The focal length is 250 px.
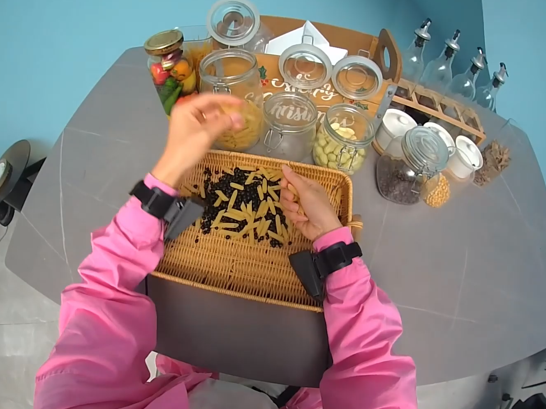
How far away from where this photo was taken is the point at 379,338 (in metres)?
0.274

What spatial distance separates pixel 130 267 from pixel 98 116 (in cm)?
53.8

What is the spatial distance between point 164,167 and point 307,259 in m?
0.229

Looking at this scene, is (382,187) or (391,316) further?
(382,187)

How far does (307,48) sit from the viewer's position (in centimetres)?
36.3

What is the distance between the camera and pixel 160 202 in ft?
0.958

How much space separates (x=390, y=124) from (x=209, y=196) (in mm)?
401

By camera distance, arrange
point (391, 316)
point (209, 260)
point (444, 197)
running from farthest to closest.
point (444, 197) → point (209, 260) → point (391, 316)

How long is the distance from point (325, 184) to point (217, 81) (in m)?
0.273

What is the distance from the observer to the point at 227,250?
0.425 m

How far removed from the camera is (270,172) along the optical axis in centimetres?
46.4

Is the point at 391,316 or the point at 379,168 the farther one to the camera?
the point at 379,168

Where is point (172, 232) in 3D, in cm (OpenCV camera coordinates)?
(-13.8, 3.9, 32.7)

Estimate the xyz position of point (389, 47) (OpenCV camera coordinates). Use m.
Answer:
(0.251, -0.321, 0.406)

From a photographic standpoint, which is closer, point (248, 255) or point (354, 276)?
point (354, 276)

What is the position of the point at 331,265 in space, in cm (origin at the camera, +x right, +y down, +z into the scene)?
(8.2, 8.4, 33.5)

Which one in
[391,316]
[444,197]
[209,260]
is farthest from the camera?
[444,197]

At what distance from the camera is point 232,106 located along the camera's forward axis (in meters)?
0.302

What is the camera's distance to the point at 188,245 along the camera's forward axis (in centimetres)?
42.6

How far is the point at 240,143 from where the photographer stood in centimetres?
48.8

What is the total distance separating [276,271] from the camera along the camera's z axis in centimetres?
41.7

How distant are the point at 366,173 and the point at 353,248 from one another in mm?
245

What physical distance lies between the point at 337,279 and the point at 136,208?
0.280 metres
